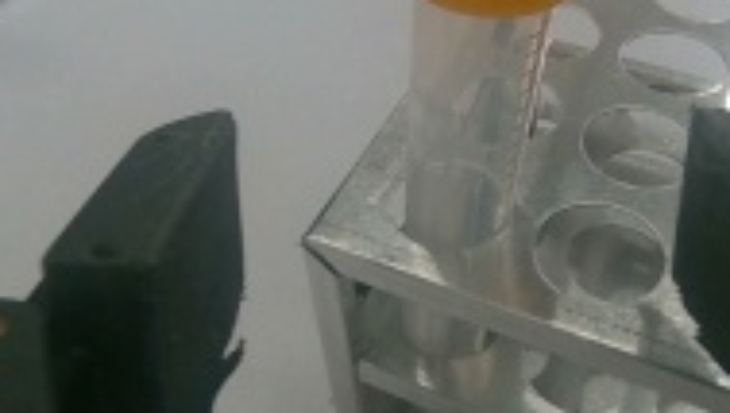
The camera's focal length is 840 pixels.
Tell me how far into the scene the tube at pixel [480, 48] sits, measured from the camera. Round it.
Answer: I'd say 0.09 meters.
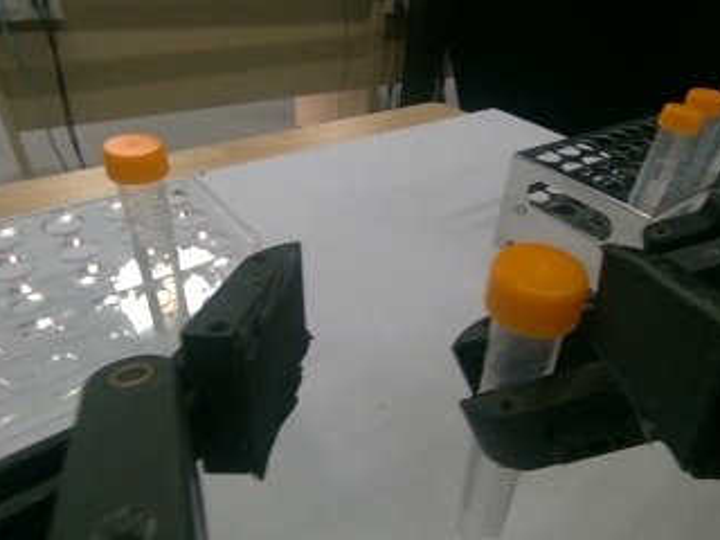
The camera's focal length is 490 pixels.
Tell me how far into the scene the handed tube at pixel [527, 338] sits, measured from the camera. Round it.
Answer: I'd say 0.11 meters.
